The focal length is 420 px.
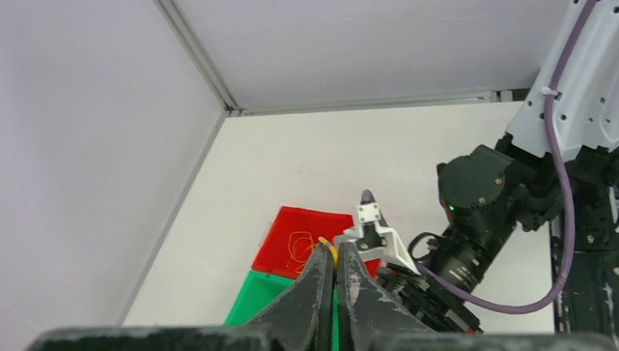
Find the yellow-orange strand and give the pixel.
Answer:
(324, 243)

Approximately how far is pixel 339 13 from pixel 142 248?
1.997ft

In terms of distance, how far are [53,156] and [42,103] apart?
0.081 metres

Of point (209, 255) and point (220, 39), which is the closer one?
point (209, 255)

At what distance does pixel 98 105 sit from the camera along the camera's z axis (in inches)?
30.43

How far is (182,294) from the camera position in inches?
29.88

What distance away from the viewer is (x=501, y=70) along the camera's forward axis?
0.833 m

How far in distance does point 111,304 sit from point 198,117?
0.452m

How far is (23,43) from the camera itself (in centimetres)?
66.2

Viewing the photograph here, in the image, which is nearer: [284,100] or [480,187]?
[480,187]

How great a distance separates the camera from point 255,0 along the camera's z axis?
2.820 feet

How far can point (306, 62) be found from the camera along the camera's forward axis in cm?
94.8

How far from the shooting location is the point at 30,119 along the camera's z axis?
0.665m

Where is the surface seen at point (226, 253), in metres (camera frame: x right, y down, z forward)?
(-0.153, 0.146, 0.782)

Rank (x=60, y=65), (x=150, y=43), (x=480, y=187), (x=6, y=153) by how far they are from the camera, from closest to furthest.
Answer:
(x=480, y=187) < (x=6, y=153) < (x=60, y=65) < (x=150, y=43)

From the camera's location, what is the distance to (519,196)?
0.389 m

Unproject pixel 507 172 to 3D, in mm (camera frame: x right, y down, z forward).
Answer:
(172, -3, 350)

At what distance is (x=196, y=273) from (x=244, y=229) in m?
0.117
